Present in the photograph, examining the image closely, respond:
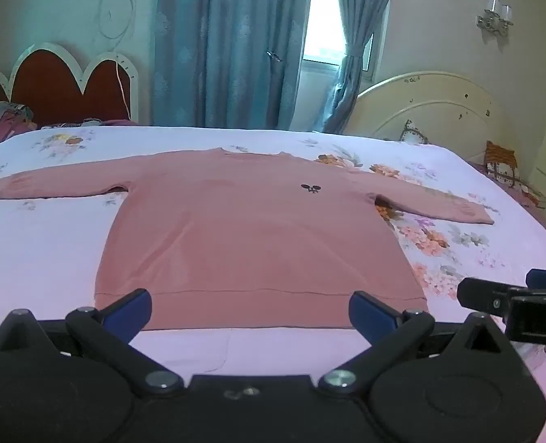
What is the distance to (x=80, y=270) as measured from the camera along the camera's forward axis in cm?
35.2

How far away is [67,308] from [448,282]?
565 millimetres

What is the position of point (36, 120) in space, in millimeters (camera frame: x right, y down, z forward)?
(-1575, -689, 1494)

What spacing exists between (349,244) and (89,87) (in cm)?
181.4

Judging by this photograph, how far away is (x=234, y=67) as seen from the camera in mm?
1527

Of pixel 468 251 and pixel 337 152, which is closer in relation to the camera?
pixel 468 251

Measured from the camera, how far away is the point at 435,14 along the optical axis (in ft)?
4.607

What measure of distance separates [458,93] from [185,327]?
2.166 m

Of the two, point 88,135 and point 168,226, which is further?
point 88,135

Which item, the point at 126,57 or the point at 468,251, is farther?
the point at 126,57

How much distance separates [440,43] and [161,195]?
6.493 ft

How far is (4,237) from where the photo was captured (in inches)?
14.29

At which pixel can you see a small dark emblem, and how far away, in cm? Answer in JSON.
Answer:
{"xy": [312, 187], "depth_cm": 66.0}

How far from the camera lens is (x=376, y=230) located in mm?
542

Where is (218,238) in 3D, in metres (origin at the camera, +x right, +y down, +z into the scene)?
(-0.083, 0.027, 0.460)

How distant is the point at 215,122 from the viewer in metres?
1.697

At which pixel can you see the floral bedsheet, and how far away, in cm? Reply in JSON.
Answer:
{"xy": [35, 237], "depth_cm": 38.2}

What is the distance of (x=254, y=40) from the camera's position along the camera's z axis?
144.9 centimetres

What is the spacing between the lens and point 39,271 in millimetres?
330
